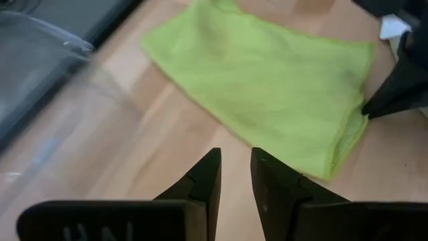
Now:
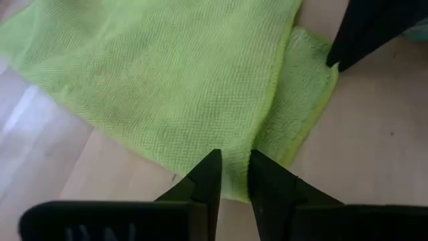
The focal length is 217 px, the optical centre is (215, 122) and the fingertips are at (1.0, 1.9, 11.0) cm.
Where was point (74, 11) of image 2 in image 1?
[207, 39]
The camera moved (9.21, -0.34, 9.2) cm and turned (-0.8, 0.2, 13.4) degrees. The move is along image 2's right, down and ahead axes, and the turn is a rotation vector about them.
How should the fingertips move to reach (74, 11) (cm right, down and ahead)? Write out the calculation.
Same point in image 1: (207, 39)
Lens distortion: small
Without the rotation = (207, 39) rotated by (0.8, -0.2, -13.4) degrees = (187, 40)
Parallax in x = 187 − 74 = 113 px
Pixels from centre = 187 − 215 = -28 px
Depth = (focal length × move right − pixels from centre × move ahead) ÷ parallax = (217 × 9.21 − (-28) × 9.2) ÷ 113 = (1998.57 − (-257.6)) ÷ 113 = 2256.17 ÷ 113 = 20.0 cm
Right of the camera ≈ -13.2 cm
Down from the camera ≈ -10.3 cm
From the fingertips = (right, down, depth) − fingertips = (-13.2, -10.3, 20.0) − (1.0, 1.9, 11.0) = (-14.2, -12.2, 9.0) cm
Would closing now pinch that exact spot? no
